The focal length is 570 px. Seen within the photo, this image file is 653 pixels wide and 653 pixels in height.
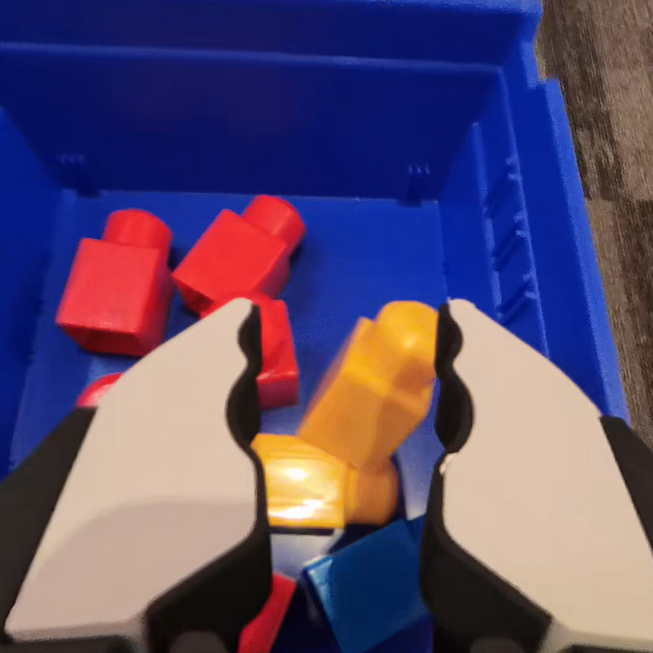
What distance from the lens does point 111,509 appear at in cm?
7.5

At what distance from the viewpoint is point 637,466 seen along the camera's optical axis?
0.263 ft

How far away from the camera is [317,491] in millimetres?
194

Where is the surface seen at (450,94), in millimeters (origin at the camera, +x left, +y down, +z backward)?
(-50, -91, -228)

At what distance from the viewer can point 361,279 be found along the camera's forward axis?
26.6 cm

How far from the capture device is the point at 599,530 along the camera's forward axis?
0.071m

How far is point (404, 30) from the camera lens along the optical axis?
0.205m

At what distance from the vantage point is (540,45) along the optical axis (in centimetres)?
134.2

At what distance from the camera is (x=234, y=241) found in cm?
23.5

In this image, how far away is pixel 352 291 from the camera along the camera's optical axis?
26.4 cm
